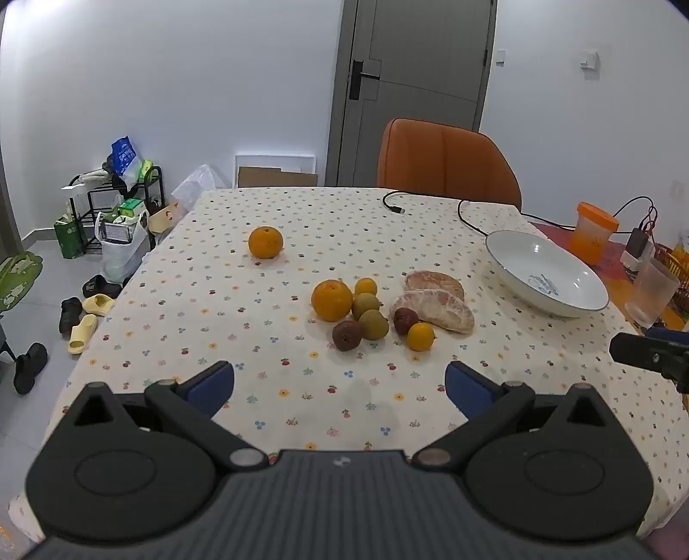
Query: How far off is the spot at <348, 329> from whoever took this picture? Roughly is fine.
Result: 0.27 metres.
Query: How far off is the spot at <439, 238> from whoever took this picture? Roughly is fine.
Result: 0.49 metres.
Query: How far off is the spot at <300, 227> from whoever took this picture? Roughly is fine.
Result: 0.47 metres.
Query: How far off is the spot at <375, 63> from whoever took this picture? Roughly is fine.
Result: 1.41 metres.
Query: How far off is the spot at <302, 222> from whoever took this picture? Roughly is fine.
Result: 0.48 metres.
